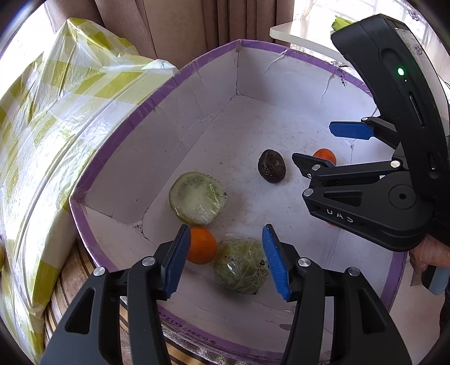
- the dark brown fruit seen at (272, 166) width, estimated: 34 millimeters
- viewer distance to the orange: 153 millimeters
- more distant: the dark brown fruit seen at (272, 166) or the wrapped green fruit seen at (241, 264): the dark brown fruit
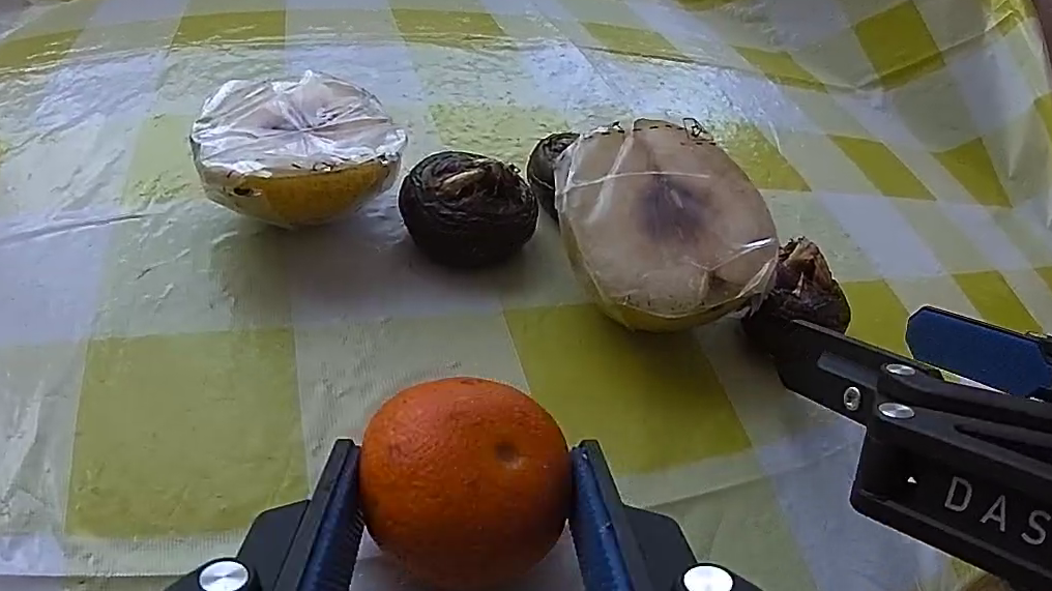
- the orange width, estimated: 37 millimeters
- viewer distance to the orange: 102 millimeters
